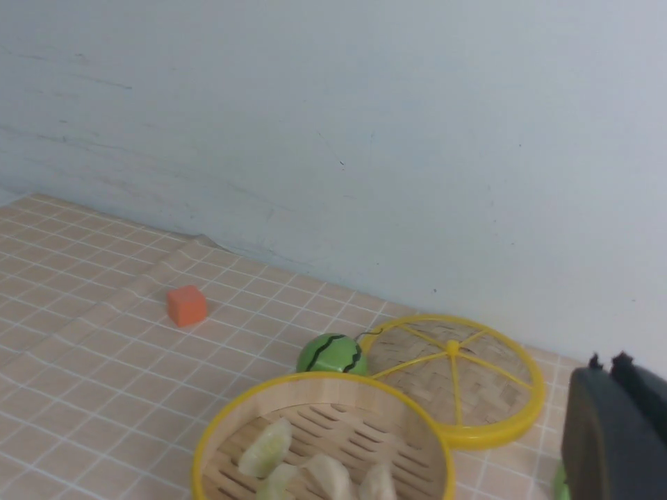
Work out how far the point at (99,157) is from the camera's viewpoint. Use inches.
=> 40.6 inches
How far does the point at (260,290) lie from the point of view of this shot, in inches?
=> 34.5 inches
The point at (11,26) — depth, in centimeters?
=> 99.5 centimeters
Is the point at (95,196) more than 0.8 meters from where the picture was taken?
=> yes
